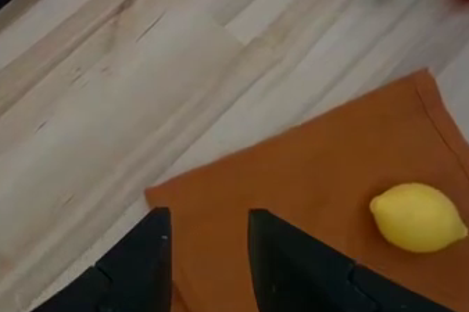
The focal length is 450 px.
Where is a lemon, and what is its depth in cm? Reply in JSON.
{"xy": [419, 221], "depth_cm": 27.5}
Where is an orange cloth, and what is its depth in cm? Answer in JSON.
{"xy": [382, 143], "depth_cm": 31.9}
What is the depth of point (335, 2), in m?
0.35
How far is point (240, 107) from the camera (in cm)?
32.9
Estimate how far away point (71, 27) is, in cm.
34.2
